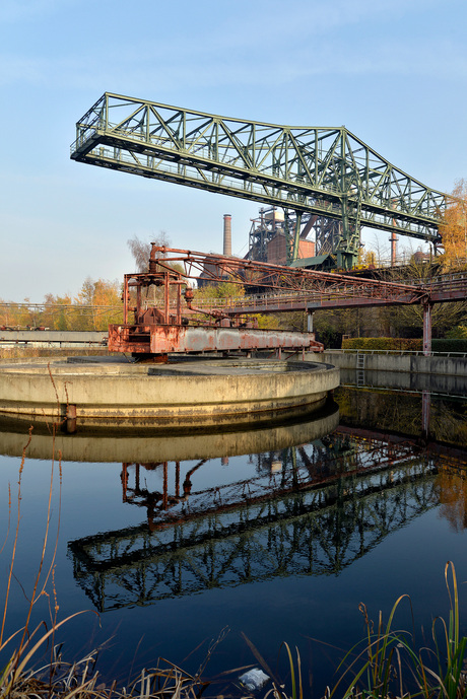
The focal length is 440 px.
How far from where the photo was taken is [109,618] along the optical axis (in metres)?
4.40

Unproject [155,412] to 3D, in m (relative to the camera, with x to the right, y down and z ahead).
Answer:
(-2.32, 1.88, 13.15)

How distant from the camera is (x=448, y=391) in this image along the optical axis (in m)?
23.3

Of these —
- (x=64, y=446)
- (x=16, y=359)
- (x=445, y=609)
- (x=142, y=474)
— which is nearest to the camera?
(x=445, y=609)

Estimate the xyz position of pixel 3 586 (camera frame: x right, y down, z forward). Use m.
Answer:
(-2.55, 2.63, 4.88)

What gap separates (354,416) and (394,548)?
1031 centimetres

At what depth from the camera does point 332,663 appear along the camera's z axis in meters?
3.79

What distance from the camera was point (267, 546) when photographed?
600 centimetres

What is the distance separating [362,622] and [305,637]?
654mm

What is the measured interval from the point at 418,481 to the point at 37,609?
23.9 ft

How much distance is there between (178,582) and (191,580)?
6.1 inches

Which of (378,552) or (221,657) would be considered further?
(378,552)

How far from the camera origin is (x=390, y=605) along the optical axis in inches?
183

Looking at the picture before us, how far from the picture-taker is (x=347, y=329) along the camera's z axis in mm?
46844

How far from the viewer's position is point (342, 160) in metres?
67.4

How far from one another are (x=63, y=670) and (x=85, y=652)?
0.33m

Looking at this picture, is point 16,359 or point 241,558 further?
point 16,359

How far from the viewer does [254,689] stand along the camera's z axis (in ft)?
11.3

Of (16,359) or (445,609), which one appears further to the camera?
(16,359)

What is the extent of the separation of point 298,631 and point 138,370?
46.4ft

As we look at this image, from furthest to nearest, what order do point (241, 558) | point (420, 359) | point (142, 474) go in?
point (420, 359), point (142, 474), point (241, 558)

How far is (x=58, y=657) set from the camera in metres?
3.52

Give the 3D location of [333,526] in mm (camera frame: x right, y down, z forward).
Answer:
(1519, 2683, 6680)
